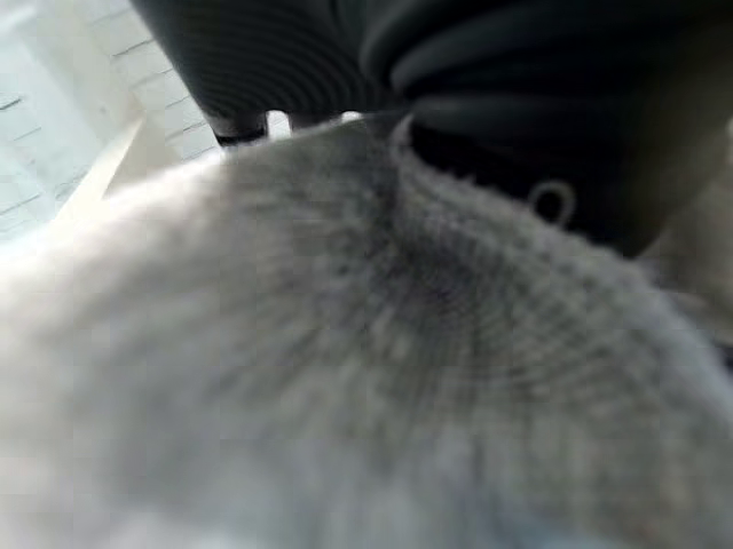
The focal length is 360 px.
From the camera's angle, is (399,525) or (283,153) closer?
(399,525)

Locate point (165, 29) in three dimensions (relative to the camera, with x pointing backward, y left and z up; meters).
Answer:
(-0.077, 0.045, 0.057)

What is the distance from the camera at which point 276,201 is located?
73 mm

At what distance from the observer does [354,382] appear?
63 mm

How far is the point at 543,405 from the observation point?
63 millimetres

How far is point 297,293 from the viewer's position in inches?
2.69

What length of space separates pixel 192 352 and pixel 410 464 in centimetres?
4.0

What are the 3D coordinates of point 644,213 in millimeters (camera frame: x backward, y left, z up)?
(-71, -53, 16)

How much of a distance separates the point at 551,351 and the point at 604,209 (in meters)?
0.029

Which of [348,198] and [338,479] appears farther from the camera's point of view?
[348,198]

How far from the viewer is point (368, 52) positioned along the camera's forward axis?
64mm

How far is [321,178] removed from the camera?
0.253ft

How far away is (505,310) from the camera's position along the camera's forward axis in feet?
0.221

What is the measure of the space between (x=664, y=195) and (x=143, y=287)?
0.098 meters

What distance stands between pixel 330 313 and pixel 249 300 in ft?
0.049

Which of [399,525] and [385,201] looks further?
[385,201]

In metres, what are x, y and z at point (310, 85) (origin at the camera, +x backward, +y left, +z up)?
(-0.082, 0.014, 0.048)

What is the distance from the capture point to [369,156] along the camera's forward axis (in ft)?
0.258

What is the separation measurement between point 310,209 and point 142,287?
34mm

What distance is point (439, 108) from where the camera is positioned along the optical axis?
6.4 cm

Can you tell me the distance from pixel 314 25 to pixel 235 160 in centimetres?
3.0
